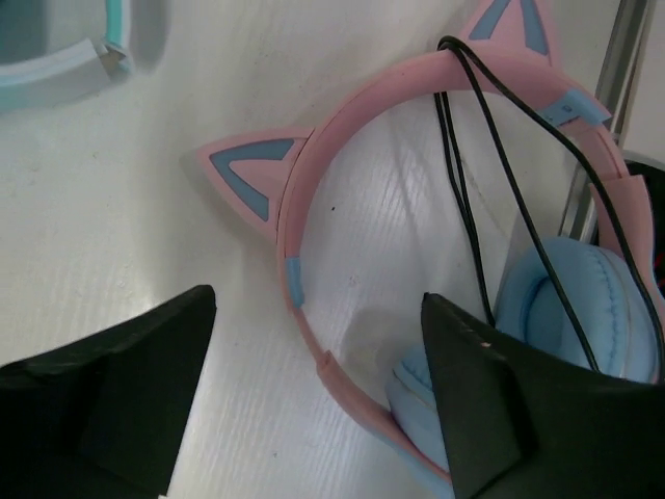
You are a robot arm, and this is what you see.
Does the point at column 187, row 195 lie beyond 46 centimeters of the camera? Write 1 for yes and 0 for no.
0
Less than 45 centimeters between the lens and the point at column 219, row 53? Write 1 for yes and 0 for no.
1
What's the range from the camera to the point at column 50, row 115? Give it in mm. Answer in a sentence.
Along the camera's viewing axis, the point at column 50, row 115 is 172 millimeters out.
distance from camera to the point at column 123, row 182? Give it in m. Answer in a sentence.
The point at column 123, row 182 is at a depth of 0.181 meters.
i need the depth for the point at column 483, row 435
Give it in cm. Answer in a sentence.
Seen from the camera, the point at column 483, row 435 lies at a depth of 9.0 centimeters.
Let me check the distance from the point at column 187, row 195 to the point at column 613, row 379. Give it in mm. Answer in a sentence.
Measured point to point, the point at column 187, row 195 and the point at column 613, row 379 are 172 millimeters apart.
